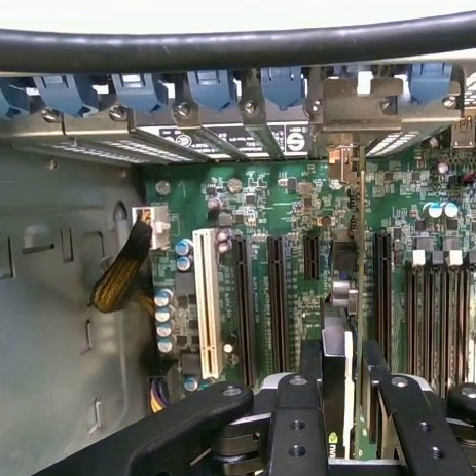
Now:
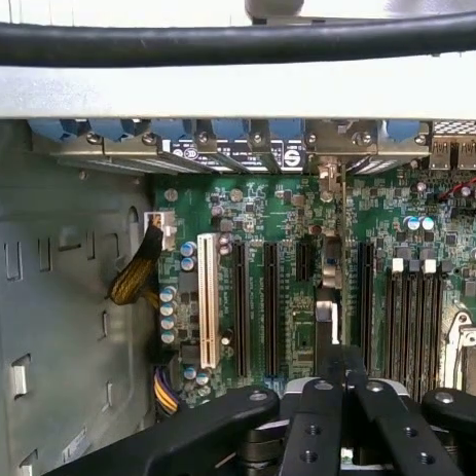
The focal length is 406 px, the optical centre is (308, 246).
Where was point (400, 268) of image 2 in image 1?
[421, 261]
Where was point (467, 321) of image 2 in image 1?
out of view
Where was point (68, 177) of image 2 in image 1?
[33, 167]
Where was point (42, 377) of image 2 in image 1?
[7, 401]
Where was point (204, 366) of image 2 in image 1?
[205, 376]
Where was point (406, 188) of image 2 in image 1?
[425, 171]
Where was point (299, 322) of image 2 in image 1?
[310, 324]
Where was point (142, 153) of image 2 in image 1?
[110, 132]
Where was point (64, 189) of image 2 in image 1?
[28, 181]
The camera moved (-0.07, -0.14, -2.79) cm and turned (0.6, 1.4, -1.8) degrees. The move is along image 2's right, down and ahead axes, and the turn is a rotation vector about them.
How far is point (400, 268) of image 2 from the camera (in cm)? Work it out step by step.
Match in image 1: (421, 261)
Lens distortion: small
With the camera's turn undone = (421, 261) rotated by (-0.6, -1.4, 1.8) degrees = (410, 269)
Shift in x = 410 − 400 = 10 px
Pixels from centre = 410 − 308 = 102 px
Depth = (focal length × move right − pixels from centre × move ahead) / shift = (406 × (-0.07) − 102 × (-2.79)) / 10 = (-28.42 − (-284.58)) / 10 = 256.16 / 10 = 25.6 cm
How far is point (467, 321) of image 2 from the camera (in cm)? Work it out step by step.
Match in image 1: out of view, so can't triangulate
Depth ≈ 27.3 cm
